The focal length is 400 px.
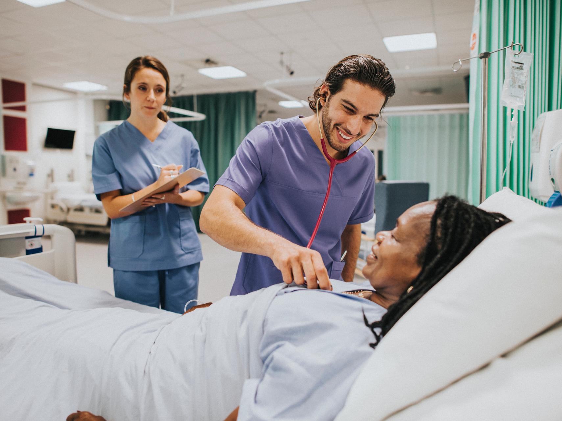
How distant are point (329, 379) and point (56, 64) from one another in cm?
593

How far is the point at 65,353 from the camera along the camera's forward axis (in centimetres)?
104

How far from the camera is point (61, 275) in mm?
1895

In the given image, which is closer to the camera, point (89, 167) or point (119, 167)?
point (119, 167)

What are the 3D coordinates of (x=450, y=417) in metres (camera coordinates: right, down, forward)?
(0.24, 0.30, 0.58)

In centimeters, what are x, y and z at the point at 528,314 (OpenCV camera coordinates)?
(36, 15, 59)

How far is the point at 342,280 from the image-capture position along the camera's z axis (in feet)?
4.89

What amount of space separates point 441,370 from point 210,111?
6.74 m

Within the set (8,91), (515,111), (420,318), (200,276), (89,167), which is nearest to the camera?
(420,318)

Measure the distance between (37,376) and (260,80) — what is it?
18.5 ft

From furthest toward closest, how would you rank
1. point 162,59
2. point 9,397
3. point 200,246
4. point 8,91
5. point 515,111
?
point 8,91 → point 162,59 → point 200,246 → point 515,111 → point 9,397

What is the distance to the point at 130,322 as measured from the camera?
3.85 ft

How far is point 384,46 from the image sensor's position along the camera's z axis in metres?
4.46

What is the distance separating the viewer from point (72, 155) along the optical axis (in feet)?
22.8

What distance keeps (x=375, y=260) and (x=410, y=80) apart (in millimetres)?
5533

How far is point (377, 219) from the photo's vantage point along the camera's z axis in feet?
11.8

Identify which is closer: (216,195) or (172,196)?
(216,195)

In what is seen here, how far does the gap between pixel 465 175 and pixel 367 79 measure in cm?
528

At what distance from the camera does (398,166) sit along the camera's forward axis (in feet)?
19.3

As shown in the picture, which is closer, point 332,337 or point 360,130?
point 332,337

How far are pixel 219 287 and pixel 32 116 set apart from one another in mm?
4777

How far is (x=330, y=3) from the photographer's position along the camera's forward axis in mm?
3308

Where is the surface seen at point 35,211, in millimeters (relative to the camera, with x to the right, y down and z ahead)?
(-3937, 24, 6271)
